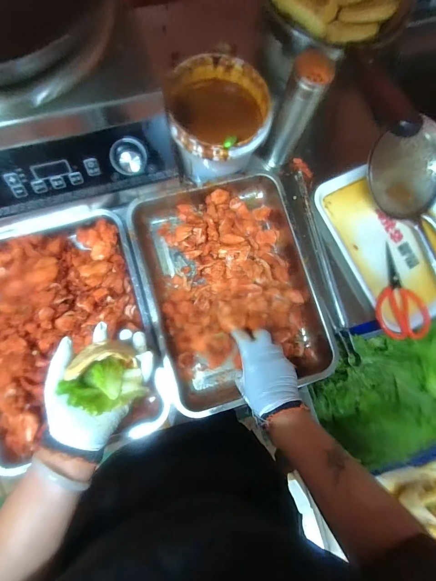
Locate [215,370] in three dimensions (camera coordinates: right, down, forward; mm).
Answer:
(-5, 148, 564)

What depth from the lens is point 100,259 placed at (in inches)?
22.00

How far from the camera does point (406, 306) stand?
614mm

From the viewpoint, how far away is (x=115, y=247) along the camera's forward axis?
57.0 centimetres

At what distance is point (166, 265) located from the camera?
590 mm

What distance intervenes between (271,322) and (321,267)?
6.64 inches

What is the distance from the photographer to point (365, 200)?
683 millimetres

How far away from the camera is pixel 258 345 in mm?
485

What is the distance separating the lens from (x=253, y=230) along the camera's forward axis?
0.593m

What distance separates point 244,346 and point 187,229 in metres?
0.248

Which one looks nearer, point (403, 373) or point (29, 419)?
point (29, 419)

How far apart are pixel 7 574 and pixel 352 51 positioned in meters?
0.814

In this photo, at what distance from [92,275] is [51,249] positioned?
3.33 inches

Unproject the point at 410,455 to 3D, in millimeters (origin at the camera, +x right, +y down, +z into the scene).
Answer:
(367, 315, 585)

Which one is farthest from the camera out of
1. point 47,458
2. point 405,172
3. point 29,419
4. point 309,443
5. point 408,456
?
point 405,172

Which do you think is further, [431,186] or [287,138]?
[431,186]

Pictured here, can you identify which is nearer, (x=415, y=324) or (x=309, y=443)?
(x=309, y=443)

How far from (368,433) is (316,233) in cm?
42.0

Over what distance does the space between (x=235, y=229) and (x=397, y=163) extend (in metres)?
0.388

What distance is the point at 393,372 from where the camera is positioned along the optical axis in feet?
2.088

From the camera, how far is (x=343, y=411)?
2.113 feet

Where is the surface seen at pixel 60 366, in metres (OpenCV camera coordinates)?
(-0.192, 0.093, 0.375)

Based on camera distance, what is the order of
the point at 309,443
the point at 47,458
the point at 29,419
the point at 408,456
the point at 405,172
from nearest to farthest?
the point at 47,458 → the point at 309,443 → the point at 29,419 → the point at 408,456 → the point at 405,172
